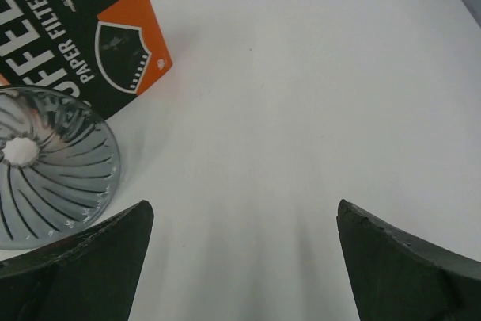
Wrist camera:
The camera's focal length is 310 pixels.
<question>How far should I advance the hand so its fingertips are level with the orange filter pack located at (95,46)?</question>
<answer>roughly 148 mm</answer>
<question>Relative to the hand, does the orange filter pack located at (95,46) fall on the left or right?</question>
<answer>left</answer>
